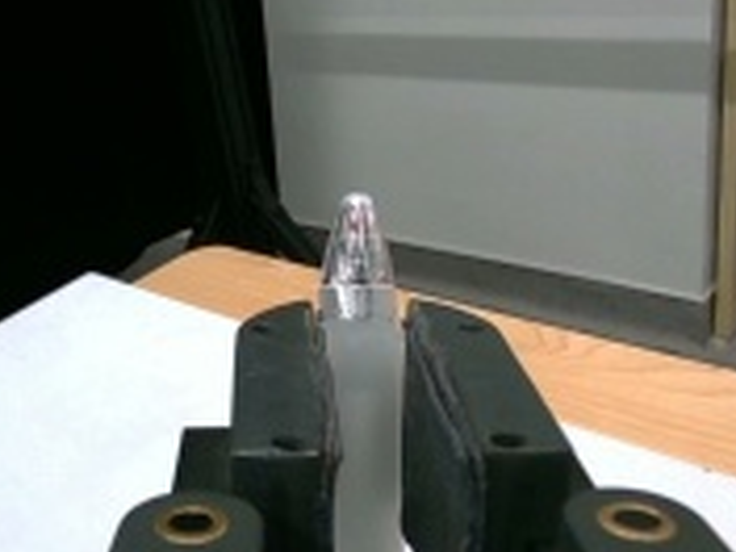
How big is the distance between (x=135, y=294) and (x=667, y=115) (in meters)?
1.095

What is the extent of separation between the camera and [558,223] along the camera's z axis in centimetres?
162.1

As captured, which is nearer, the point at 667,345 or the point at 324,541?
the point at 324,541

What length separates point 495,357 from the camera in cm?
9.5

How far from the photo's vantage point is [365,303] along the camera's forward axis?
0.100 meters

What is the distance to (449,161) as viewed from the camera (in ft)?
5.580

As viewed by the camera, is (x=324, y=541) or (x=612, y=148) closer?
(x=324, y=541)

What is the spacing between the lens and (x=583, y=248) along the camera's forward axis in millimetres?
1618

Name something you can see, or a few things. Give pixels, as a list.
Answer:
- clear frosted pen [357,370]

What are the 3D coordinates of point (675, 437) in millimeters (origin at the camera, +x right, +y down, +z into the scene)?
(131, 70, 402)

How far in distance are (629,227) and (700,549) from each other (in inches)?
60.59

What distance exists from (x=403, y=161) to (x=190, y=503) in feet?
5.594

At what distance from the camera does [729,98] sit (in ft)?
4.540

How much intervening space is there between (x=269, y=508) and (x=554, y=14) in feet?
4.931

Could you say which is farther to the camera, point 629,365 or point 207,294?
point 207,294

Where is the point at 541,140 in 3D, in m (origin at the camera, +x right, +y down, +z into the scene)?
(0.288, -0.227, 1.580)

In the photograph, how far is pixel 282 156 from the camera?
193.9 cm

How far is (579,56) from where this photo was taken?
4.878 ft
